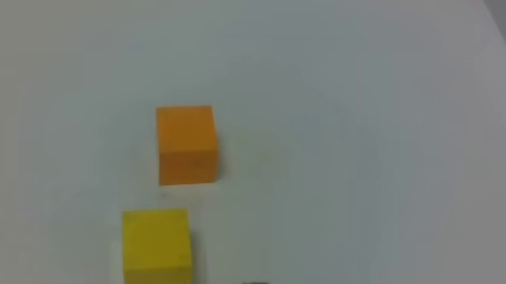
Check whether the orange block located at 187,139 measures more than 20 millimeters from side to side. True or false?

true

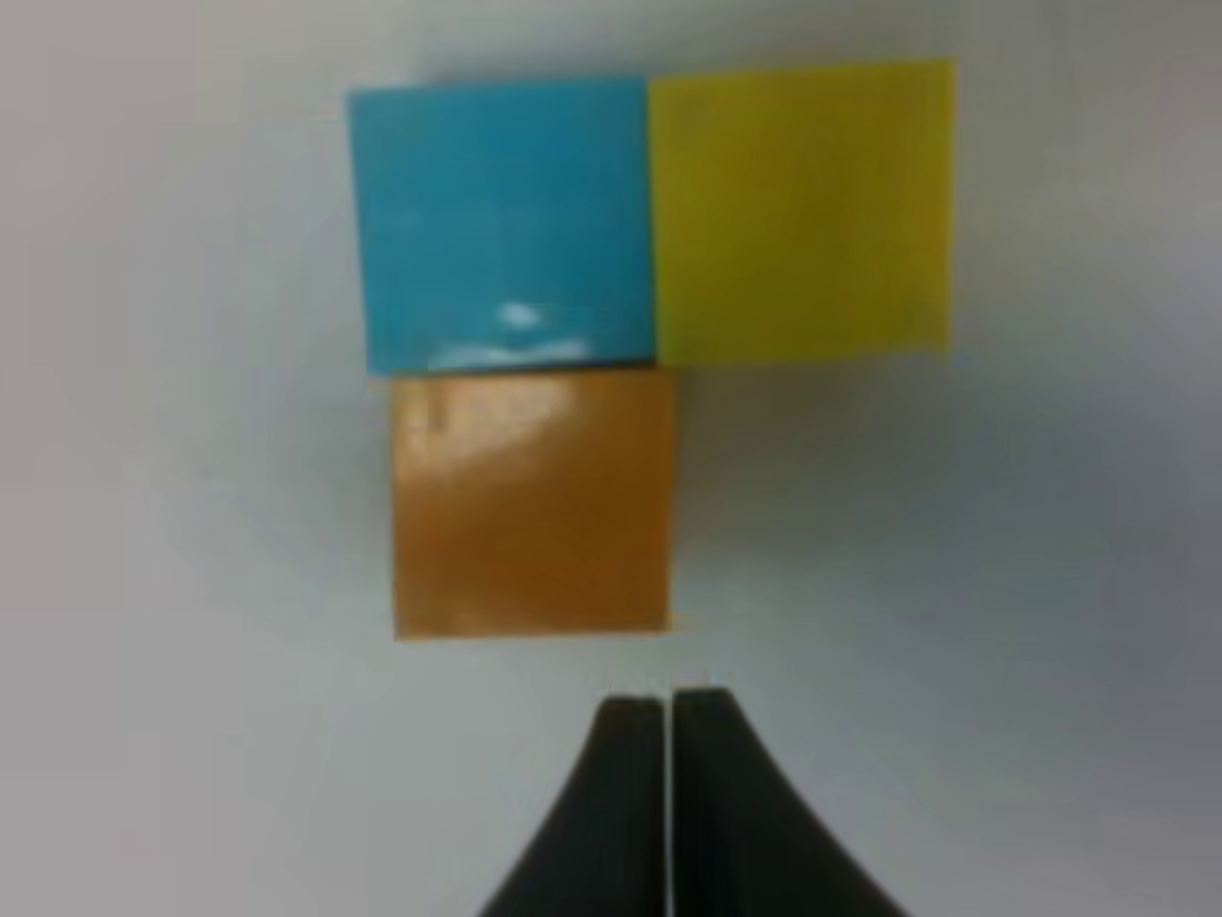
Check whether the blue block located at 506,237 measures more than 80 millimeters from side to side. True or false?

false

